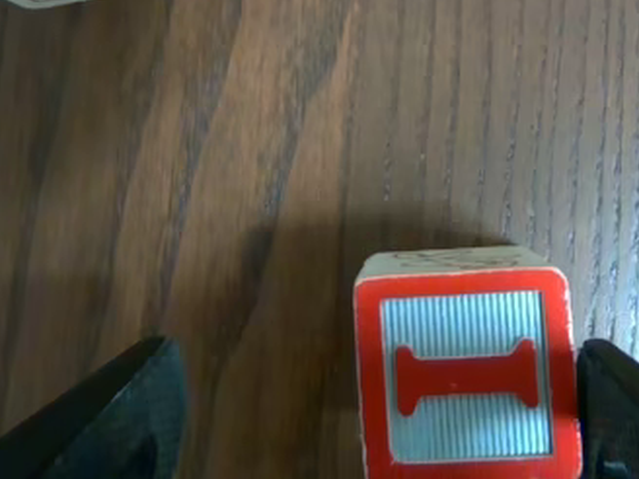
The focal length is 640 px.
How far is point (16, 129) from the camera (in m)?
0.12
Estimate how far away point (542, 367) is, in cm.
8.4
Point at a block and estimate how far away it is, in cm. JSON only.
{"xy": [468, 400], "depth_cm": 8.5}
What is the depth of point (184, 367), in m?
0.12
